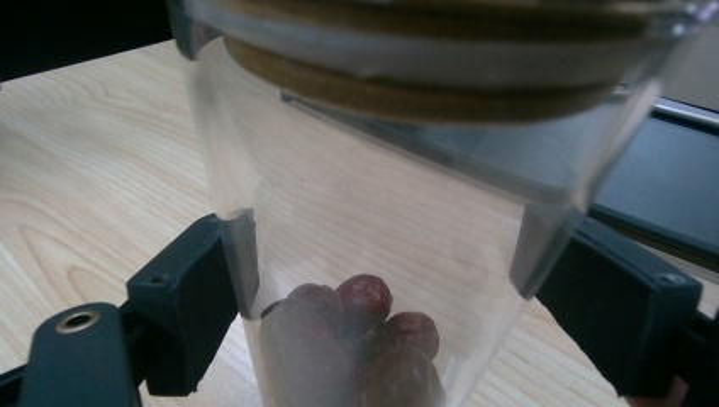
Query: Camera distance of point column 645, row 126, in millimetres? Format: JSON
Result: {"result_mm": 328}
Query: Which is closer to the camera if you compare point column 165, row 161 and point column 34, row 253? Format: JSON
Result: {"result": "point column 34, row 253"}
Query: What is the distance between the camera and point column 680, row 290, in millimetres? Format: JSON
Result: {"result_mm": 64}
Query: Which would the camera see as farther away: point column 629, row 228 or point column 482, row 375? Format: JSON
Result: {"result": "point column 629, row 228"}
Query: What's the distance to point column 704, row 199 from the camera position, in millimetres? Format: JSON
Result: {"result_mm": 251}
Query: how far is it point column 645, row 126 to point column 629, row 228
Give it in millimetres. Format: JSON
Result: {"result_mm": 161}
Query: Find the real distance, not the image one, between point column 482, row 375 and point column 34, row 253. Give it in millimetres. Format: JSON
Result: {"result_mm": 228}
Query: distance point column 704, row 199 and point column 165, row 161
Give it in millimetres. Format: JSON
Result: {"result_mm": 374}
